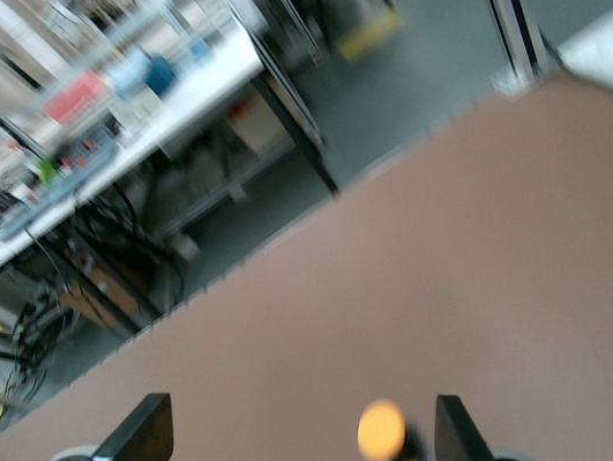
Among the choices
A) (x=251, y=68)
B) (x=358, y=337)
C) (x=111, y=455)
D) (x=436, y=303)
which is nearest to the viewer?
(x=111, y=455)

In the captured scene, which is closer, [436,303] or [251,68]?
[436,303]

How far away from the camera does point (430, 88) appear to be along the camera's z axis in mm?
2297

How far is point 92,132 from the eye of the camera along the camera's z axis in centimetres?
214.4

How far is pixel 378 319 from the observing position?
495 mm

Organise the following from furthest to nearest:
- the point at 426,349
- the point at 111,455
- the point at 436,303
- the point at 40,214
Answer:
the point at 40,214, the point at 436,303, the point at 426,349, the point at 111,455

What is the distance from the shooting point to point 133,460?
0.123 meters

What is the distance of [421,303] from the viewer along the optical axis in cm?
47.4

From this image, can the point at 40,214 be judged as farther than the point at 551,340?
Yes

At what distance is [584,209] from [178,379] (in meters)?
0.548

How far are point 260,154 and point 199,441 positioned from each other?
2244mm

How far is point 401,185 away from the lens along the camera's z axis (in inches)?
24.39

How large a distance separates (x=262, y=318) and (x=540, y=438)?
1.220 feet

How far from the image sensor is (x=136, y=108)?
189.0cm

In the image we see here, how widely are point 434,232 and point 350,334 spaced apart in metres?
0.157

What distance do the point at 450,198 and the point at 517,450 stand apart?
30.5cm

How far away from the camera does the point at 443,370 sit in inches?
16.14

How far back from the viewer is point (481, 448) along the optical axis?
4.41 inches

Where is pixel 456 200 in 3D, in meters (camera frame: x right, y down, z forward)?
(0.184, -0.037, 0.541)

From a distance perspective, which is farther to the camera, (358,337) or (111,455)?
(358,337)

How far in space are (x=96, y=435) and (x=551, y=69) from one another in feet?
2.698

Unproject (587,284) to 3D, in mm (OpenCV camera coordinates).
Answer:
(251, 48, 383)

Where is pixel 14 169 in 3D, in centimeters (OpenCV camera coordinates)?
(-148.0, -30.8, 235.8)
